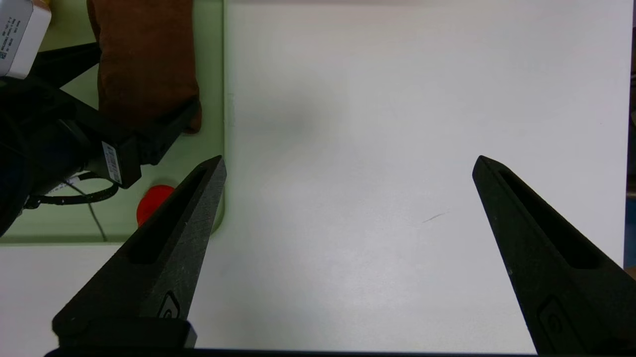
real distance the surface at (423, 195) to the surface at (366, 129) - 86 millimeters
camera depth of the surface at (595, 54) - 326 millimeters
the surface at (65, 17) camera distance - 296 millimeters
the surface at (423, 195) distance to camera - 318 millimeters
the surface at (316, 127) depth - 311 millimeters
